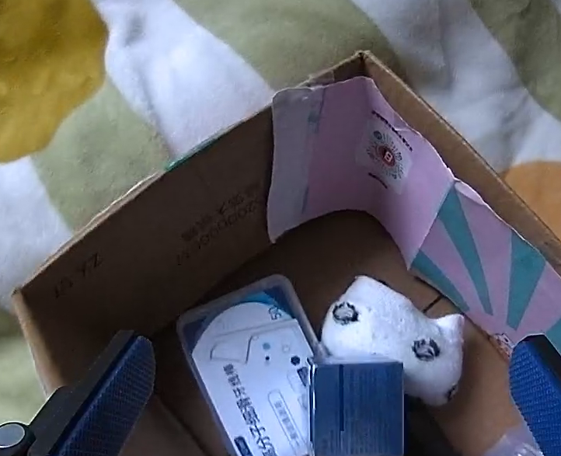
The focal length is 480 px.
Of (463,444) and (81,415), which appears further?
(463,444)

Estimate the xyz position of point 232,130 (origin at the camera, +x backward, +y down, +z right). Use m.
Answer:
(-0.180, -0.037, -0.019)

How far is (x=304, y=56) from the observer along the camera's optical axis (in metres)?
0.250

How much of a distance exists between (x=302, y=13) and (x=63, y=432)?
0.244 m

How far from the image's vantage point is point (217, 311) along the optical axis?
21.6 centimetres

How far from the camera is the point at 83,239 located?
16.9cm

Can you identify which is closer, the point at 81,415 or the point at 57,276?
the point at 81,415

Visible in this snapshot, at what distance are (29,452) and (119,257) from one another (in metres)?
0.118

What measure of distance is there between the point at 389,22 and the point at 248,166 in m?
0.134

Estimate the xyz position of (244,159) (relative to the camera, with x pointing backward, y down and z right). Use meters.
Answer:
(-0.193, -0.028, -0.015)

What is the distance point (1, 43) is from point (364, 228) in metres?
0.283

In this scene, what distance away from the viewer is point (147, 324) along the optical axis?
22.8cm

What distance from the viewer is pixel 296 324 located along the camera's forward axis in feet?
0.697

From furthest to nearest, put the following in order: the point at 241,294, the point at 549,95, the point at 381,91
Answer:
the point at 549,95 > the point at 241,294 > the point at 381,91

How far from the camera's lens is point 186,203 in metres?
0.190

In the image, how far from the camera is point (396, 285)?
24.4 cm

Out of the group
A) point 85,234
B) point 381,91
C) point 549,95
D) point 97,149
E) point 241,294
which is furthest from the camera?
point 549,95

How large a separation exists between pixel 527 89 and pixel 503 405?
205 mm

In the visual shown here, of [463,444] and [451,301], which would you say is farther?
[451,301]

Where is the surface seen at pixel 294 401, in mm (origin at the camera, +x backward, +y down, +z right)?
(-200, 75, 5)

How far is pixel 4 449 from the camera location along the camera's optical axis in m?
0.072

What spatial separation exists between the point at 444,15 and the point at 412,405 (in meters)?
0.227

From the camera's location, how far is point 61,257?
16.7cm
